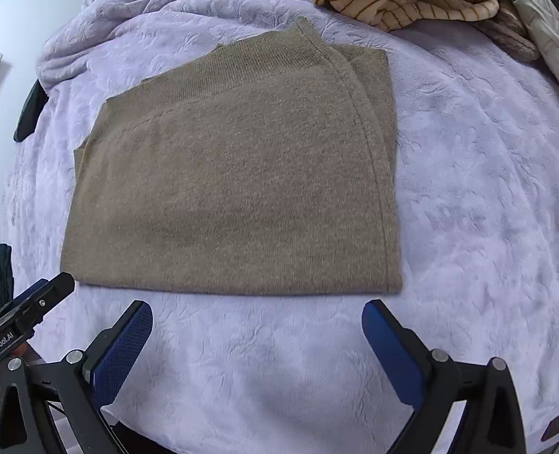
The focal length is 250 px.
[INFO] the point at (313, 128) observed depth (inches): 7.5
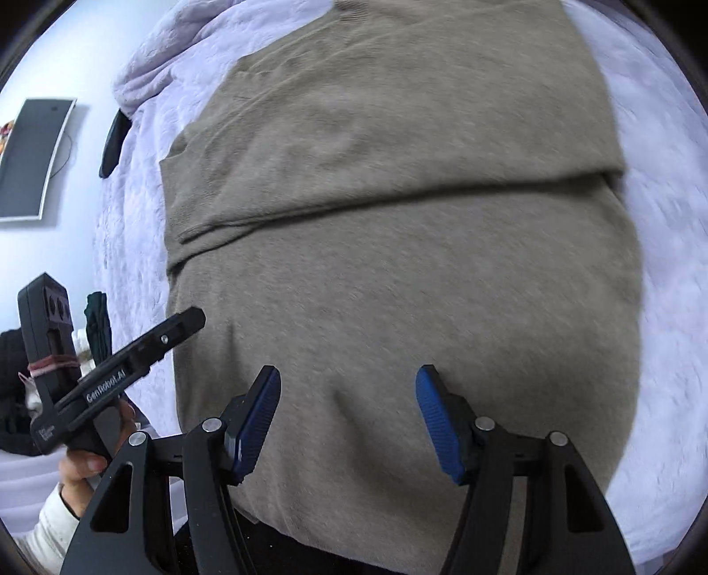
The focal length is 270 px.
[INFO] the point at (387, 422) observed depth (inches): 5.5
